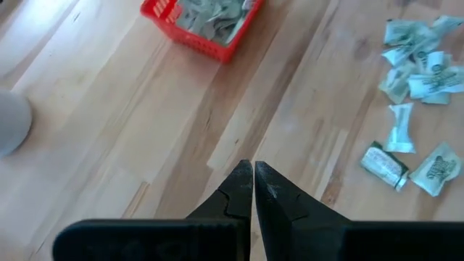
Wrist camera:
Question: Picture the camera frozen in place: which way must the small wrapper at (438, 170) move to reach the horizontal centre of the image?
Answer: left

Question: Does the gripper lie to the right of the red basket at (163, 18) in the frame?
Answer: yes

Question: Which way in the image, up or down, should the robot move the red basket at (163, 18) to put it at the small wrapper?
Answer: down

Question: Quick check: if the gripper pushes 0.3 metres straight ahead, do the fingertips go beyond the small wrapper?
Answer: yes

